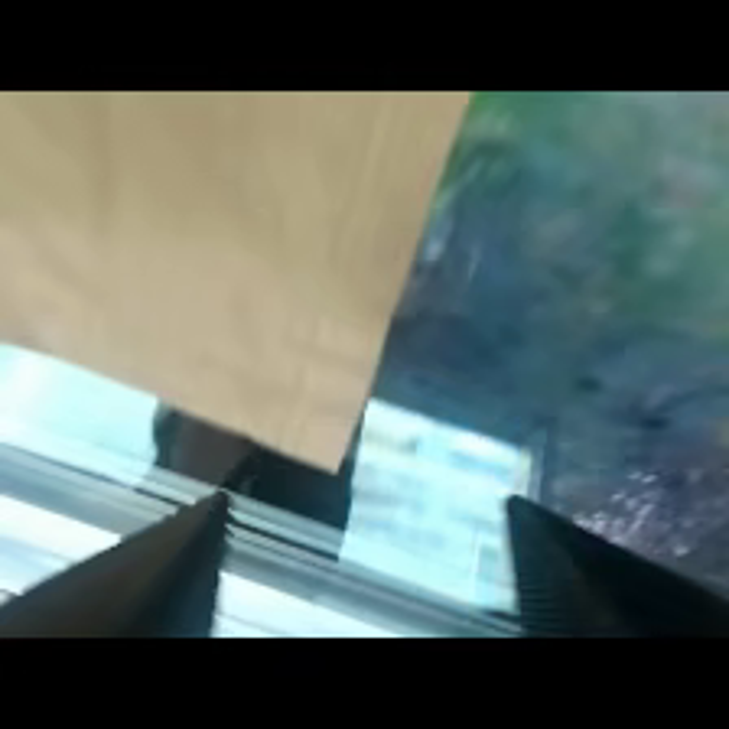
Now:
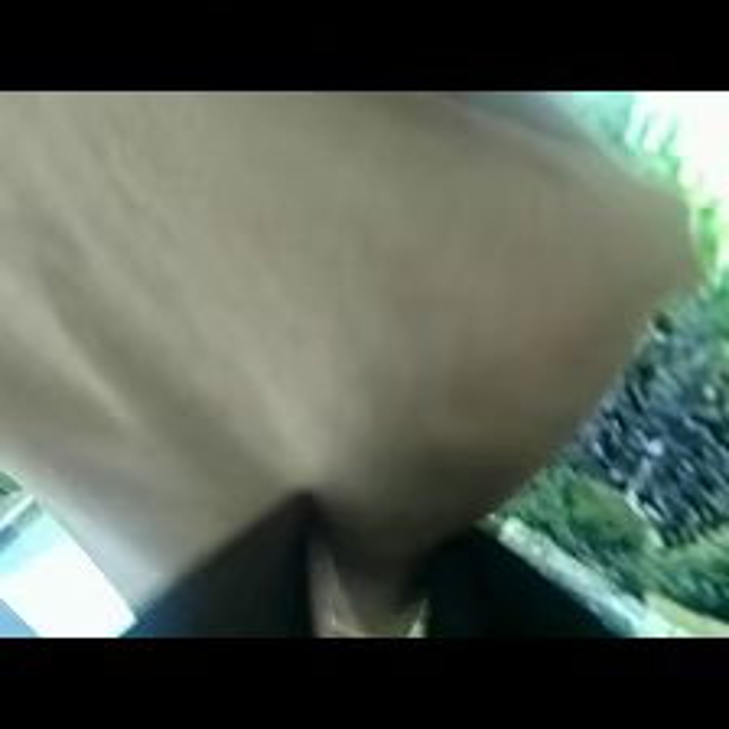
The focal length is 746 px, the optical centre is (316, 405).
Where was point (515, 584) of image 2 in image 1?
on the gripper
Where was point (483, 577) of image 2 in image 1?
on the gripper
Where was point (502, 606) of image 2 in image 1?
on the gripper
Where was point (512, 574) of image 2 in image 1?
on the gripper
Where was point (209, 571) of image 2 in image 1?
on the gripper
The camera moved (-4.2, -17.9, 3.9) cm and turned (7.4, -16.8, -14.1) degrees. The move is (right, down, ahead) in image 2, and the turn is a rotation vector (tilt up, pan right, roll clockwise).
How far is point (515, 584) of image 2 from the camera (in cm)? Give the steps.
Same point in image 1: it moves with the camera, so can't triangulate
Depth ≈ 11.8 cm
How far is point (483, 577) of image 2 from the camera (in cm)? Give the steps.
Same point in image 1: it moves with the camera, so can't triangulate
Depth ≈ 12.4 cm
